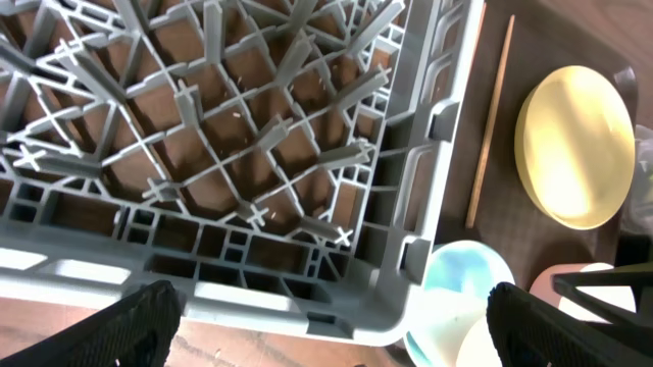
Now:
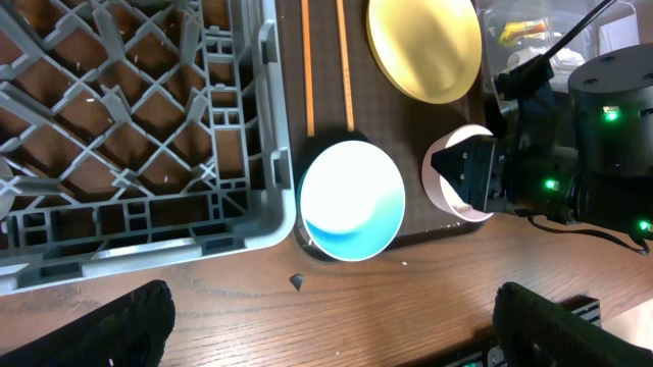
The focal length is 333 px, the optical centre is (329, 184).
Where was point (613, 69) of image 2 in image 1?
moved
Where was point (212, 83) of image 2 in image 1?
[355, 134]
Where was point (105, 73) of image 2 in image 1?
[260, 94]
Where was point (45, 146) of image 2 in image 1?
[181, 147]
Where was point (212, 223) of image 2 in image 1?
[304, 280]
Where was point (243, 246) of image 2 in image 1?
[350, 335]
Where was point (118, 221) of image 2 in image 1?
[216, 245]
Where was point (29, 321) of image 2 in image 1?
hidden
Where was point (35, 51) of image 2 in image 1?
[214, 58]
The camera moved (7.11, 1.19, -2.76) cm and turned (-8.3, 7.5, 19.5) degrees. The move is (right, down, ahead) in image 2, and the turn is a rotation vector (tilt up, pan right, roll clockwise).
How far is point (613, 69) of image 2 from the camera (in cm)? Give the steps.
Same point in image 1: it moved, so can't triangulate
Depth by eye ~ 20.0 cm
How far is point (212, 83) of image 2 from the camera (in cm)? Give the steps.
Same point in image 1: (355, 134)
Lens distortion: small
Without the rotation = (355, 134) rotated by (8.3, -7.5, -19.5) degrees = (285, 85)
Shift in x = 285 - 212 = 73 px
Pixels from centre = 285 - 329 = -44 px
Depth = (focal length * move right - pixels from centre * move ahead) / shift = (333 * 7.11 - (-44) * (-2.76)) / 73 = (2367.63 - 121.44) / 73 = 2246.19 / 73 = 30.8 cm
